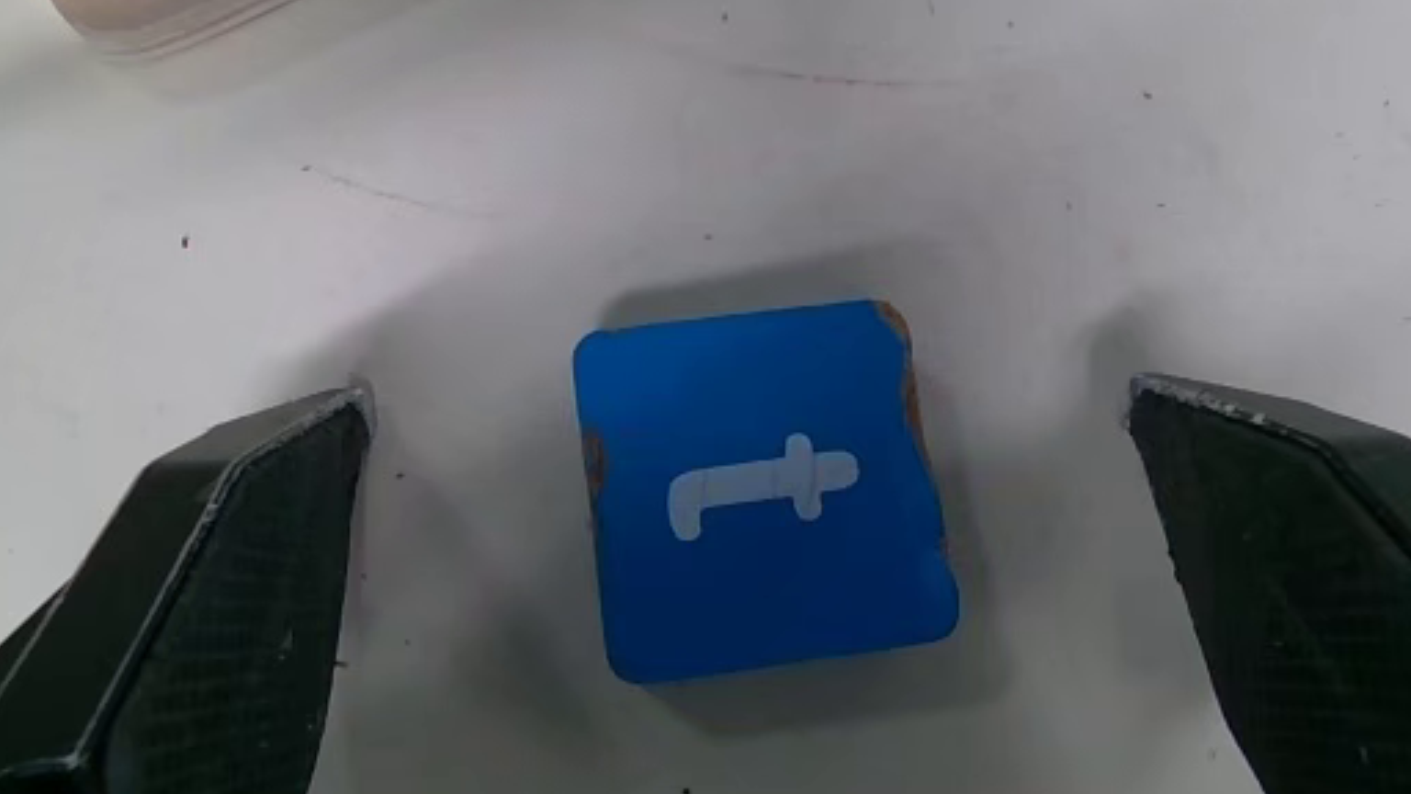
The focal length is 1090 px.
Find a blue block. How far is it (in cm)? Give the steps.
Pixel: (764, 500)
Endpoints: (738, 315), (787, 658)
Span in the image = √((787 − 738)² + (658 − 315)²) = 346 px
True span ≈ 2.9 cm
Distance = focal length × true span ÷ span in the image = 1090 × 2.9 ÷ 346 = 9.1 cm
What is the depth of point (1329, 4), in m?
0.125
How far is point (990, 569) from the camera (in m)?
0.108
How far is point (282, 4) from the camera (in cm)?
11.0
